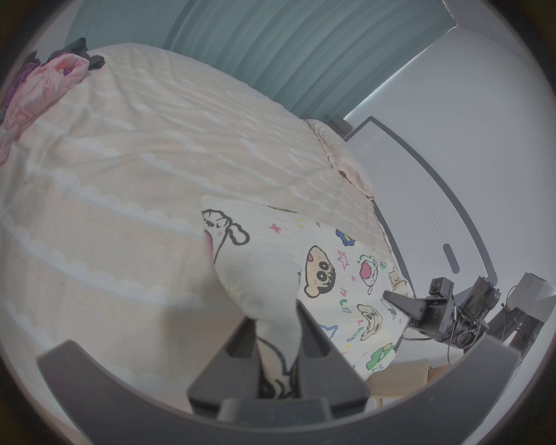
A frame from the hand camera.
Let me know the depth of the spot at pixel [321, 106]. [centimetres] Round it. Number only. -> 127
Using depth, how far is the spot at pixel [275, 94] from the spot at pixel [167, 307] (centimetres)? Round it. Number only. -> 158
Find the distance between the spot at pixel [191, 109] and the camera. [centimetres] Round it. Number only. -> 27
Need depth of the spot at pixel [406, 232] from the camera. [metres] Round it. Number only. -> 0.68
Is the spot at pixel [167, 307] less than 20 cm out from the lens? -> Yes.
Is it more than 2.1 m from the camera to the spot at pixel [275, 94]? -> No.
